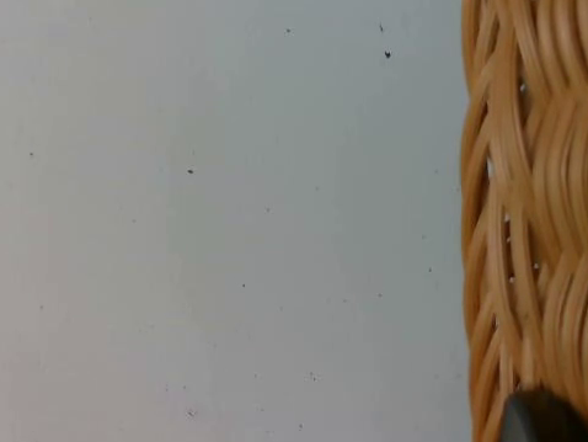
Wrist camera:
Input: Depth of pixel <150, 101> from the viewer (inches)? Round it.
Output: ~10 inches
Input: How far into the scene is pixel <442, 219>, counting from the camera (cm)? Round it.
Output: ~31 centimetres
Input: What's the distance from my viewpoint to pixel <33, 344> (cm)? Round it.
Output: ~24 centimetres
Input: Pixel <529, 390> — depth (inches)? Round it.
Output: ~4 inches
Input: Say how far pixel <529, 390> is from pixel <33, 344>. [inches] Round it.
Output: ~7 inches
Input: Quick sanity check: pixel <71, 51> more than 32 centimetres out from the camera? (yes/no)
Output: no
